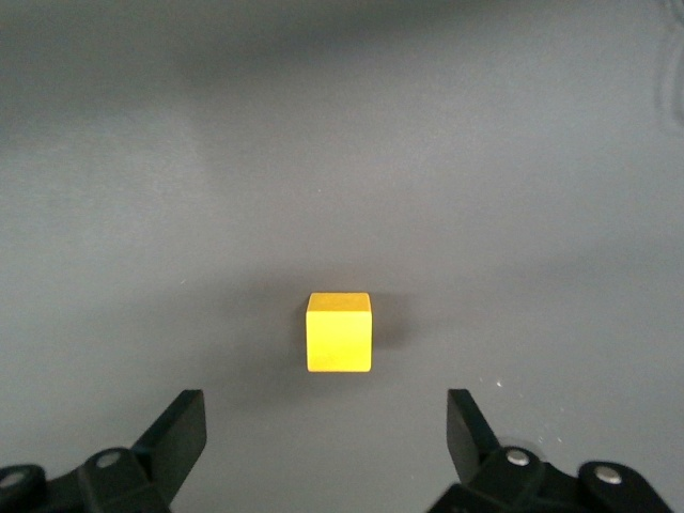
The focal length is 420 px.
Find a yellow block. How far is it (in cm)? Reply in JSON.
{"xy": [338, 315], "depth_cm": 31.3}
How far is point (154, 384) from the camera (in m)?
0.379
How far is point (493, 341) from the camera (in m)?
0.372
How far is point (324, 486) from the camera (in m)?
0.403
